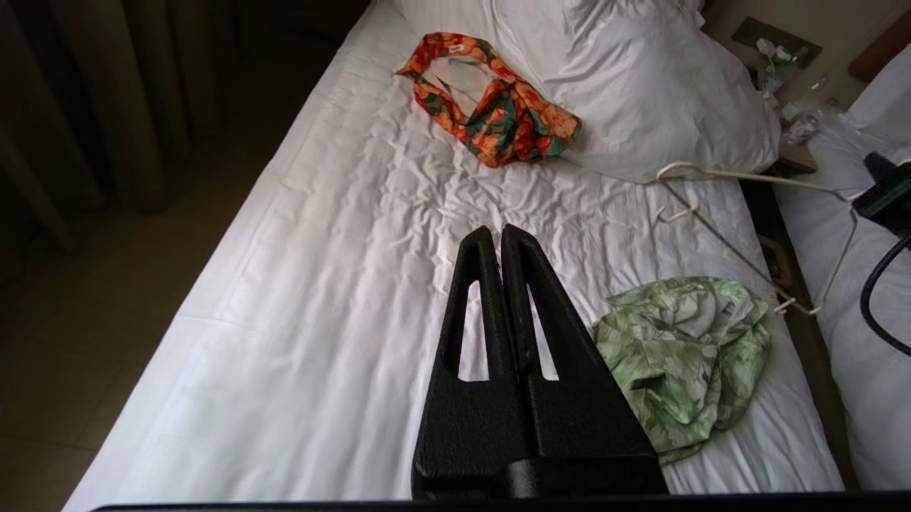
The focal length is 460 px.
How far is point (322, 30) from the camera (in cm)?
202.1
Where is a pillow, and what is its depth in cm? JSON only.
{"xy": [628, 66], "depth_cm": 103.1}
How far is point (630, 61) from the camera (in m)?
1.028
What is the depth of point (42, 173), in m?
0.889
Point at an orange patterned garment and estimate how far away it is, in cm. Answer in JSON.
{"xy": [517, 126], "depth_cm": 101.6}
